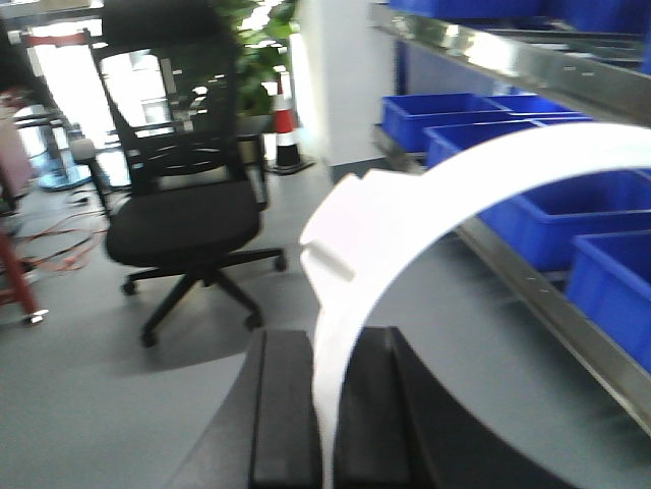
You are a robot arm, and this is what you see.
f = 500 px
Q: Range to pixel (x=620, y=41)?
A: 1257 mm
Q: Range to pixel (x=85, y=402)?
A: 1526 mm
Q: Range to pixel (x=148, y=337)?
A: 1704 mm
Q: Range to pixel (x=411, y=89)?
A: 2410 mm
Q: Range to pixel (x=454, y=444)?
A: 71 mm
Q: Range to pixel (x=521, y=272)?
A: 1324 mm
